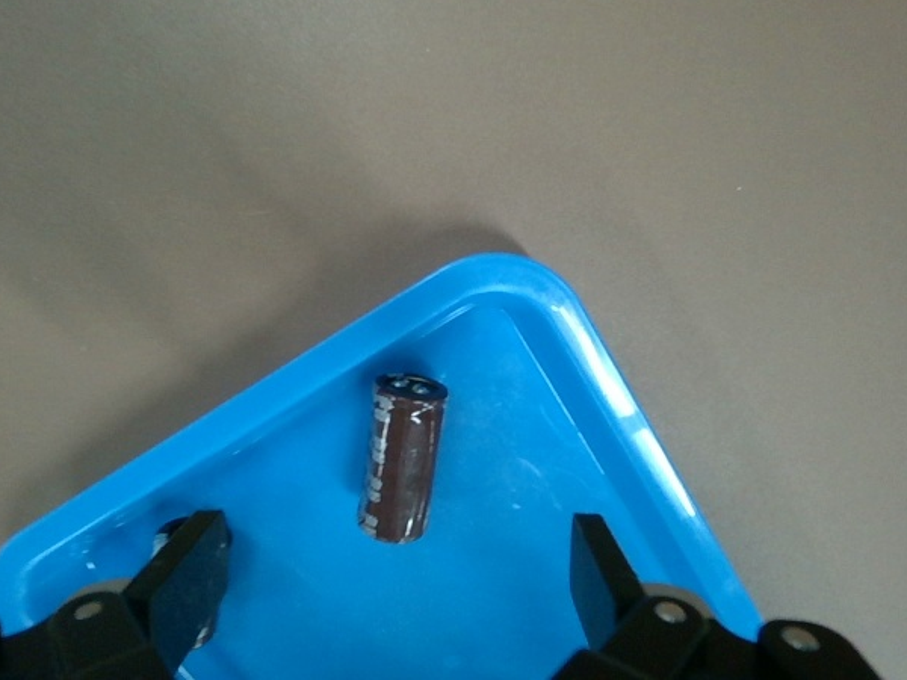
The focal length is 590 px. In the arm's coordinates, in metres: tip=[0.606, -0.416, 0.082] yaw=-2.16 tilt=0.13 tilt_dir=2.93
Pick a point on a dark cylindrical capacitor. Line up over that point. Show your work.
Dark cylindrical capacitor: pixel (408, 401)
Where the gripper would land: (400, 461)
Gap right in the image ≈ 0.004 m
Gap up in the image ≈ 0.023 m
Image right, in the arm's axes = (cos(yaw), sin(yaw)) = (cos(-2.16), sin(-2.16)) = (-0.556, -0.831)
Image up, in the arm's axes = (-sin(yaw), cos(yaw)) = (0.831, -0.556)
Move = gap right × image right + gap up × image up = 0.004 × (-0.556, -0.831) + 0.023 × (0.831, -0.556) = (0.017, -0.016) m
Goal = tip + move = (0.606, -0.416) + (0.017, -0.016) = (0.623, -0.432) m
Length of the move = √(0.017² + (-0.016)²) = 0.023 m
Lined up already (within 0.02 m)? 0.023 ≥ 0.02, so no
